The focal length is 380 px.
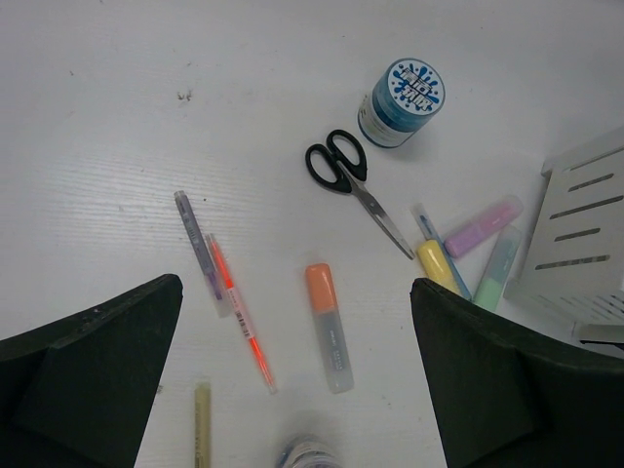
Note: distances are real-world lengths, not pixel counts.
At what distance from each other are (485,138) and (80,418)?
1.587 feet

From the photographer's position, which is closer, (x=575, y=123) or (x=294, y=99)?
(x=294, y=99)

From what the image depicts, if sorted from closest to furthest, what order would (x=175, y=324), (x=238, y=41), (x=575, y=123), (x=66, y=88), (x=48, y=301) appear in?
1. (x=175, y=324)
2. (x=48, y=301)
3. (x=66, y=88)
4. (x=238, y=41)
5. (x=575, y=123)

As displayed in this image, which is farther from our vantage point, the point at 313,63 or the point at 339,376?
the point at 313,63

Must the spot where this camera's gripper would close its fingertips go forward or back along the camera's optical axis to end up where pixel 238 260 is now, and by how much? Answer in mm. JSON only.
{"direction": "forward", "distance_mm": 208}

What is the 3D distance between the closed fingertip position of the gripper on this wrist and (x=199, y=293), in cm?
21.7

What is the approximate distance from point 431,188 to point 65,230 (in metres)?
0.36

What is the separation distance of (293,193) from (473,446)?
31.2 centimetres

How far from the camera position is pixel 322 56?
1.392 ft

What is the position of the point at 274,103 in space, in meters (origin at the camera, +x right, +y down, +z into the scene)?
(-0.035, -0.143, 0.399)

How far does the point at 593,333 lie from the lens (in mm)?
415

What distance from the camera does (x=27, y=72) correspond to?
1.136 feet

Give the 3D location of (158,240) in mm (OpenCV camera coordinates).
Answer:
(-135, 0, 344)

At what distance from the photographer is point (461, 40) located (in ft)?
1.57

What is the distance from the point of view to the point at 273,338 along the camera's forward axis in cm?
35.1

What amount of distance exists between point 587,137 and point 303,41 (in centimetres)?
39.1

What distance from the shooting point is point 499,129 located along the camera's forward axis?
46.5 cm

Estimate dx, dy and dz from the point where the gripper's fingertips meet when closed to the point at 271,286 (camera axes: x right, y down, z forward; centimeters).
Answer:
(-2.9, 2.7, 21.1)

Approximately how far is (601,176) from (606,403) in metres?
0.42

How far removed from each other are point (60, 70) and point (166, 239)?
18.9 cm

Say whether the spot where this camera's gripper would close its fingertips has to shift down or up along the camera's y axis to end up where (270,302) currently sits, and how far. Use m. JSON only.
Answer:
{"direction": "down", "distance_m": 0.042}

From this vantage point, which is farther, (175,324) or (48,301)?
(48,301)

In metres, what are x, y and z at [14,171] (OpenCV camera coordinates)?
(-0.256, -0.060, 0.327)

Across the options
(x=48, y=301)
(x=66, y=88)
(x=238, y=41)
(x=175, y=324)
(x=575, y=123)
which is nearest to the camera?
(x=175, y=324)

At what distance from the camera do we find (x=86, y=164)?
0.34 metres

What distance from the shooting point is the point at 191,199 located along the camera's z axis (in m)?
0.36

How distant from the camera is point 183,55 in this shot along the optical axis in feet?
1.26
